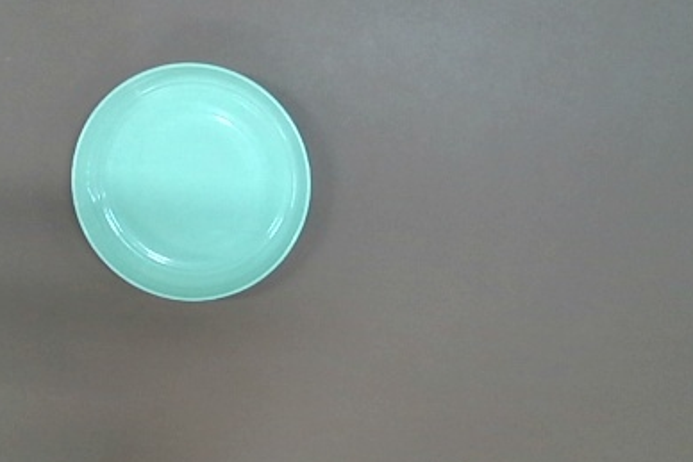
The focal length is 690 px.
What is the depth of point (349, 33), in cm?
57.3
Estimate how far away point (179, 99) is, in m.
0.582
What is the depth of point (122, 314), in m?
0.618
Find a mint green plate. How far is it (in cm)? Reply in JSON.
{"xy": [192, 166], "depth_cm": 59.2}
